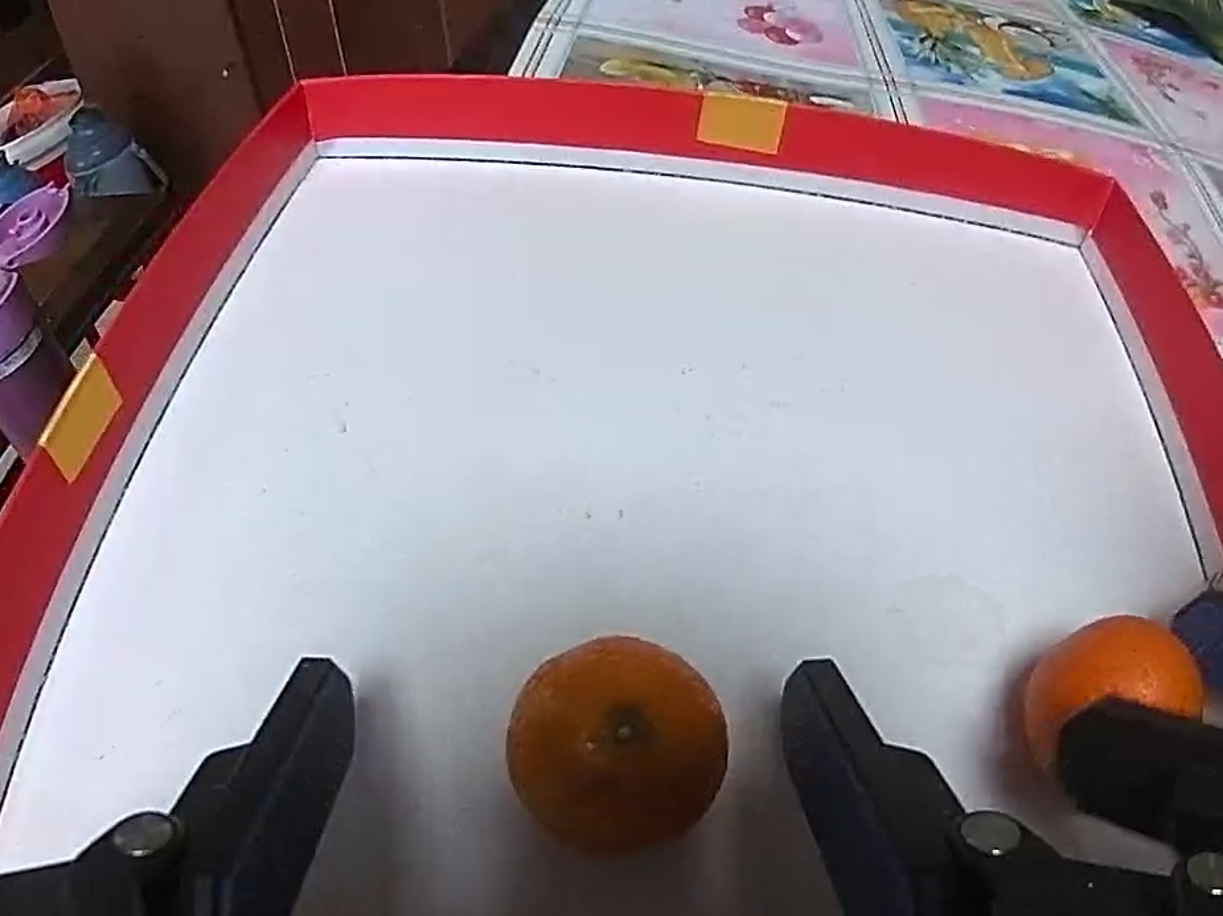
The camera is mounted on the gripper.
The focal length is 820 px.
[INFO] 3D dist the tangerine located at <616, 743> to the red-rimmed white tray located at <484, 373>: 99 millimeters
[INFO] breadth of the tangerine located at <616, 743>: 31 millimeters
[INFO] camera depth of the tangerine located at <616, 743>: 103 millimeters
